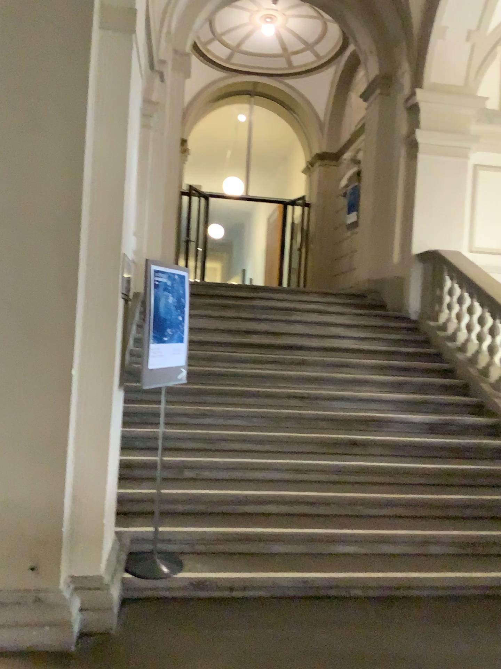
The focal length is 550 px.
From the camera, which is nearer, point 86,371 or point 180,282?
point 86,371

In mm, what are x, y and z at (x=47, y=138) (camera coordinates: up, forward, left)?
(924, 2717, 993)

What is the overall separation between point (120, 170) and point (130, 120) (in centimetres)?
28

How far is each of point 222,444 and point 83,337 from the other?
1.91m

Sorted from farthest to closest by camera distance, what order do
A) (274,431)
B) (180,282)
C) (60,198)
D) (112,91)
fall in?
1. (274,431)
2. (180,282)
3. (112,91)
4. (60,198)

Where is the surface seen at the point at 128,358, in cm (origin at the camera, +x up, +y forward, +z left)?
(-18, 324, 71)

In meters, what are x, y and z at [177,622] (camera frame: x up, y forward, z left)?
(-1.57, 2.95, 0.38)

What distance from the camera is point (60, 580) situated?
8.98 ft

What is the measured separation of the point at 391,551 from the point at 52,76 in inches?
136

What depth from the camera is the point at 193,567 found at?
132 inches

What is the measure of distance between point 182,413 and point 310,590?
1.90 m

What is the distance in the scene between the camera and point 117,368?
3068 millimetres

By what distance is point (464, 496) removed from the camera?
13.8 feet

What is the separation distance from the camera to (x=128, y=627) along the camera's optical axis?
2.89m

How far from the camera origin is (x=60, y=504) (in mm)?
2729

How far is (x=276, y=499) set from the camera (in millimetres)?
3963

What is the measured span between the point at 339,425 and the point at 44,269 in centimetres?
304

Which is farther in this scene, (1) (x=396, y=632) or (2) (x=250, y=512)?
(2) (x=250, y=512)

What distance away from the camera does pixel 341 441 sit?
4676 mm

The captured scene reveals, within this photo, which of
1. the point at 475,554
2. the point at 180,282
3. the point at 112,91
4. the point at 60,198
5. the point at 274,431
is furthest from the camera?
the point at 274,431

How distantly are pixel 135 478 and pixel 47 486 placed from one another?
1276mm

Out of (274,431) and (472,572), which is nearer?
(472,572)

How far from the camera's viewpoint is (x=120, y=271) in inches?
119
